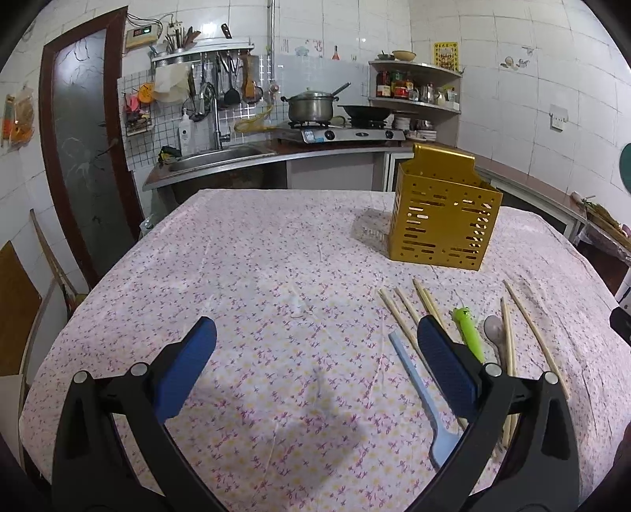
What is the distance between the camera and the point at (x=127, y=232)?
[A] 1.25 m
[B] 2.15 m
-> [A] 1.25 m
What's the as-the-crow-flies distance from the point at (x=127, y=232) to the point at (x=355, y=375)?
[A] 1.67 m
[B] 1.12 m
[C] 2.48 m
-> [A] 1.67 m
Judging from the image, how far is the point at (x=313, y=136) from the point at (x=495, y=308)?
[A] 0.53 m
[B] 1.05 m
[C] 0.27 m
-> [B] 1.05 m
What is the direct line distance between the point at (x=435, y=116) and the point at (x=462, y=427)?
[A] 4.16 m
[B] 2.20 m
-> [B] 2.20 m
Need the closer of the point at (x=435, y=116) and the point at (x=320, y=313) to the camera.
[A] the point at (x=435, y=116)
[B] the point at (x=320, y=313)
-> [B] the point at (x=320, y=313)
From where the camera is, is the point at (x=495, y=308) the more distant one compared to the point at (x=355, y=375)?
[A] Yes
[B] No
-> [A] Yes
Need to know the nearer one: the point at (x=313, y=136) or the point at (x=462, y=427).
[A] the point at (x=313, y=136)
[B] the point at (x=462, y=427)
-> [B] the point at (x=462, y=427)
